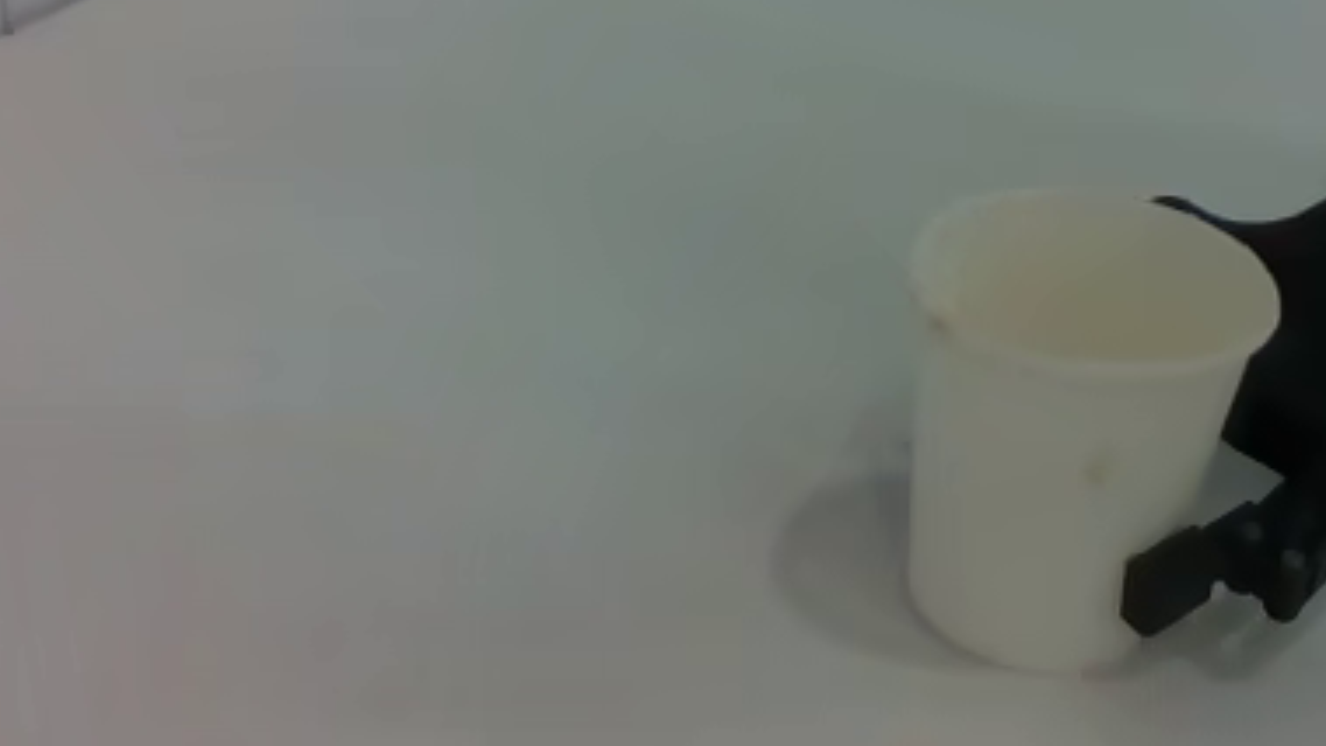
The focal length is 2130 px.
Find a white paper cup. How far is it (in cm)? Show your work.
Location: (1100, 323)
Edges: (1095, 194), (1095, 667)
Span in the image = 667 − 194 = 473 px
True span ≈ 9.8 cm
Depth = focal length × true span / span in the image = 2130 × 9.8 / 473 = 44.1 cm
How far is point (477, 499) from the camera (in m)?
0.471
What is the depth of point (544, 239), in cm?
58.3
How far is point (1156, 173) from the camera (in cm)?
67.1
